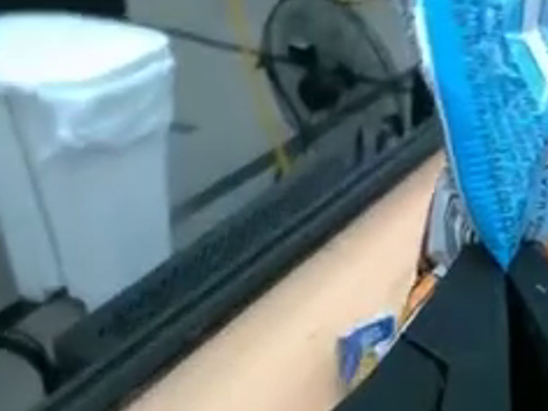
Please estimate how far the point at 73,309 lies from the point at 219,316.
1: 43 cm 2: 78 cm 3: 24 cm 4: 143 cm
4
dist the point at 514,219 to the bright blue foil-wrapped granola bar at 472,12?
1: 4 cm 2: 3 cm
2
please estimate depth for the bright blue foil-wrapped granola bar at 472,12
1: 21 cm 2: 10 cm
2
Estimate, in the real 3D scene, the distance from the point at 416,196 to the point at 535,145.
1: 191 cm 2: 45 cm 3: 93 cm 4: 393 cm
2
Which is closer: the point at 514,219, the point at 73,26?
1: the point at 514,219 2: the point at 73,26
1
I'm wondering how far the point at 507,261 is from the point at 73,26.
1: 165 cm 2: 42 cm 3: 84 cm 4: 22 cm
1
